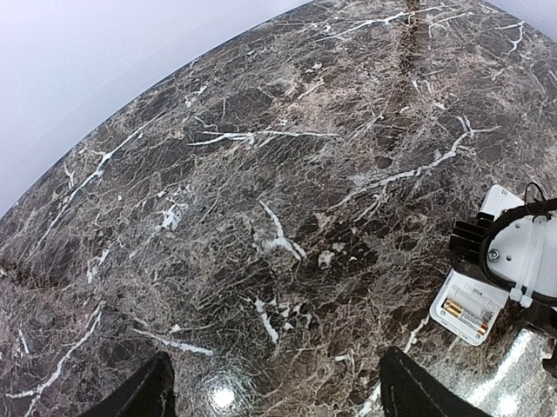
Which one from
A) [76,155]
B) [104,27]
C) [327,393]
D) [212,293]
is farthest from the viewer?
[76,155]

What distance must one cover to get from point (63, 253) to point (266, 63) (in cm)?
36.8

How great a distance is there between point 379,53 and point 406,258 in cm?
28.4

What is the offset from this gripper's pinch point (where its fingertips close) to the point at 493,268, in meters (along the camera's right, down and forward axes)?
(0.112, -0.023, 0.031)

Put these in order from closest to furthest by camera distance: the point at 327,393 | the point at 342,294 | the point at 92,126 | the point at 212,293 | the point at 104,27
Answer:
the point at 327,393 < the point at 342,294 < the point at 212,293 < the point at 104,27 < the point at 92,126

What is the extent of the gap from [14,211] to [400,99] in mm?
602

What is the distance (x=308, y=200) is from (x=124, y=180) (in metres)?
0.23

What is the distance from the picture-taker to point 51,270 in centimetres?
29.9

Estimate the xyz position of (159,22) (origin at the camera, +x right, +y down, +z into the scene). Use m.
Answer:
(-0.173, -0.291, 0.378)

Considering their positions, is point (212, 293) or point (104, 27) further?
point (104, 27)

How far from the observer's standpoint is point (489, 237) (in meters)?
0.13

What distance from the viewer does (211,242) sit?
0.27 metres

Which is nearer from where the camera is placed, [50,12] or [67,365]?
[67,365]

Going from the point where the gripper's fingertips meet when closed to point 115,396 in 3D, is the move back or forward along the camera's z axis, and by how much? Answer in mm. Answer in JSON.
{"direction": "back", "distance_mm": 31}

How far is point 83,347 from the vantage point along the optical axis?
0.806ft

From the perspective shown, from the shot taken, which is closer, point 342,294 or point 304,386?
point 304,386

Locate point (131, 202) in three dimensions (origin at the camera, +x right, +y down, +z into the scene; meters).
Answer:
(-0.159, -0.008, 0.316)

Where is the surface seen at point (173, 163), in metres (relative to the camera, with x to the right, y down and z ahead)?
(-0.112, -0.053, 0.328)

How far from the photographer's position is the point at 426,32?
14.21 inches

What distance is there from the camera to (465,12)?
0.38 m

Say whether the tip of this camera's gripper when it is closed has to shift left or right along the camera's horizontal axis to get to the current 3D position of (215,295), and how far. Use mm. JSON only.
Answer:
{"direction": "left", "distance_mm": 50}

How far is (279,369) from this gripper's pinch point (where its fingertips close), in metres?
0.14

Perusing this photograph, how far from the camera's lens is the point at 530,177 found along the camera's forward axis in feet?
0.75

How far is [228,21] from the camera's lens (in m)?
0.44

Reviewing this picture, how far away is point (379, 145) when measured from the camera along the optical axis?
28.3 cm

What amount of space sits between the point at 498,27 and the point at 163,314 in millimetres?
657

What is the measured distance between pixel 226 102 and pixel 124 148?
0.15 meters
